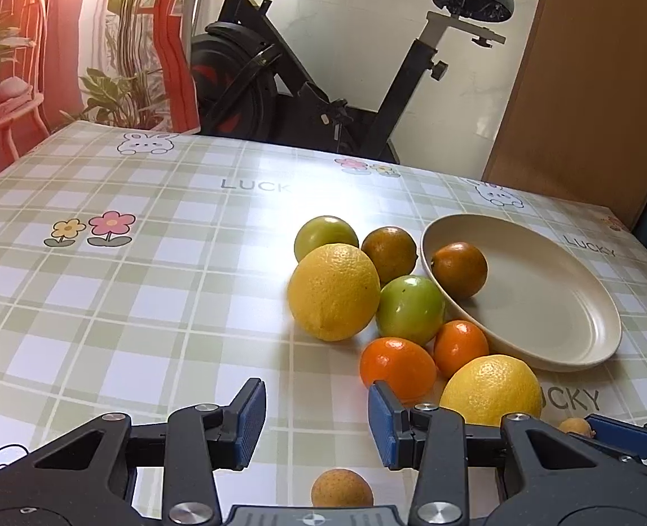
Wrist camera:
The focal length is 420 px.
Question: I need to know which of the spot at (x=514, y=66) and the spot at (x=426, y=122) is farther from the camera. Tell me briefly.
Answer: The spot at (x=426, y=122) sits farther back.

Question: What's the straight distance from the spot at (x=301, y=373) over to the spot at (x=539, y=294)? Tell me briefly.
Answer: Close to 234 mm.

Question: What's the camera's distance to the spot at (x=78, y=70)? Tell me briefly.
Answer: It's 799 mm away.

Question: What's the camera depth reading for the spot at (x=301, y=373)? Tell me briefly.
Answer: 238 mm.

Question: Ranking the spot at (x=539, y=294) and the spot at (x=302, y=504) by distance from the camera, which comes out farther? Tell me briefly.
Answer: The spot at (x=539, y=294) lies farther out.

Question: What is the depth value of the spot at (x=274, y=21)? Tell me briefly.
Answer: About 1296 mm.

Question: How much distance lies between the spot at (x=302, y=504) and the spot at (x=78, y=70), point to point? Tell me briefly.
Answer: I get 1018 mm.

